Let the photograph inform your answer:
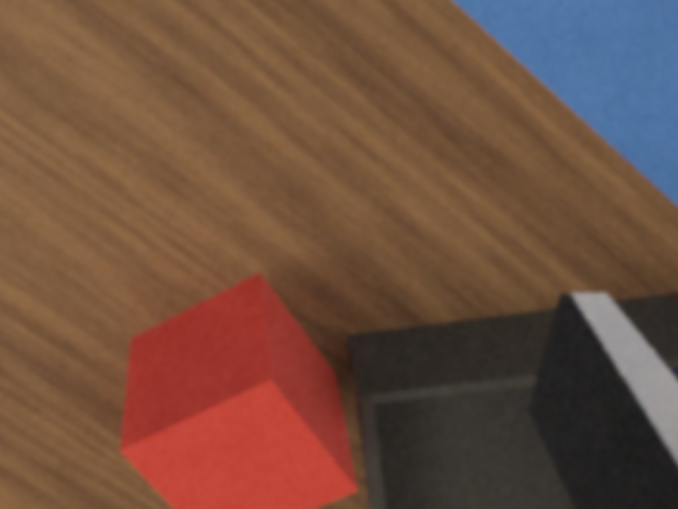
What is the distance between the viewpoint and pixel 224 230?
0.307 metres

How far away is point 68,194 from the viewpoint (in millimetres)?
291

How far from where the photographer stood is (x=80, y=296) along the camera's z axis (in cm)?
31.5

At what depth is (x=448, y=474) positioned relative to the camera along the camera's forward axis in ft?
1.237

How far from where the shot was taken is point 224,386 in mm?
283

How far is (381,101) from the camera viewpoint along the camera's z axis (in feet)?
0.943

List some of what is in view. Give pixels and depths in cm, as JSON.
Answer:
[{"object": "block", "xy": [234, 415], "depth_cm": 28.1}, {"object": "tray", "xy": [494, 471], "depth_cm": 37.8}]
